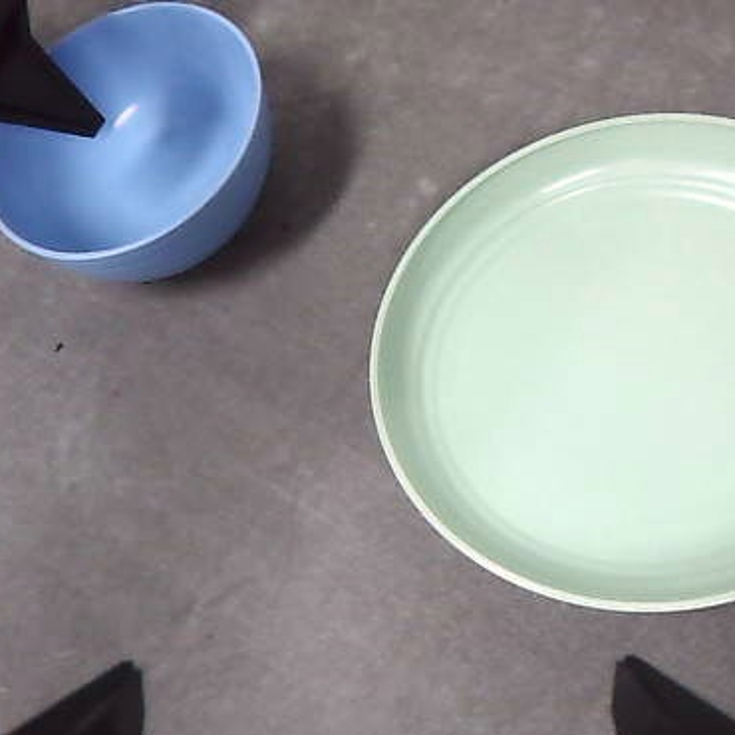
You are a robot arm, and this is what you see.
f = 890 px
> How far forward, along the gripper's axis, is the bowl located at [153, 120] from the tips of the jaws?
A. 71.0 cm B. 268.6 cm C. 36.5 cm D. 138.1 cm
C
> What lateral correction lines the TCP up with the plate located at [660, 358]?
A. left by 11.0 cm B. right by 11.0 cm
B
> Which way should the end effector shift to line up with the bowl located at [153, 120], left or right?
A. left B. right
A
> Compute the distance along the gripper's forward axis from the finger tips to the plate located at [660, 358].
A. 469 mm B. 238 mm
B
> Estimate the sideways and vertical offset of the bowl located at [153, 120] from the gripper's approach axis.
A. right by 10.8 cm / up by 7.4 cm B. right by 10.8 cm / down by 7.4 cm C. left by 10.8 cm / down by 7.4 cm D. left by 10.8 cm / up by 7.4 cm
D
